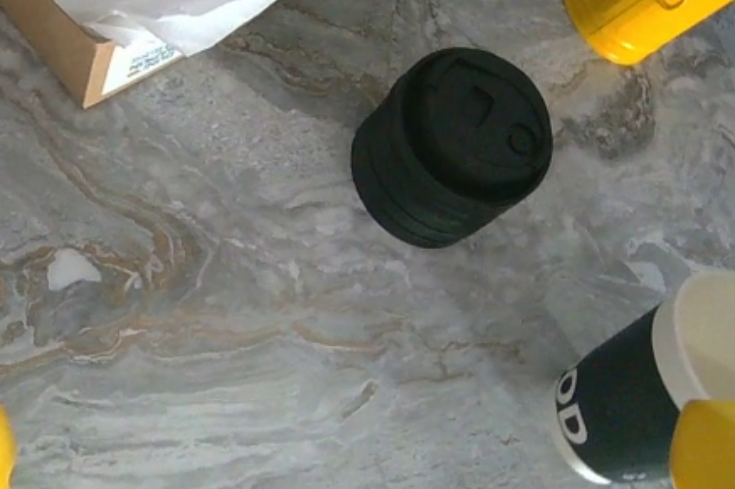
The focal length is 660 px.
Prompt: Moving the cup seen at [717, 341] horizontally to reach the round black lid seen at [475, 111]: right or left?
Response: left

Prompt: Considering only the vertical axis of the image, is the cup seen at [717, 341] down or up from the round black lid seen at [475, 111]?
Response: down

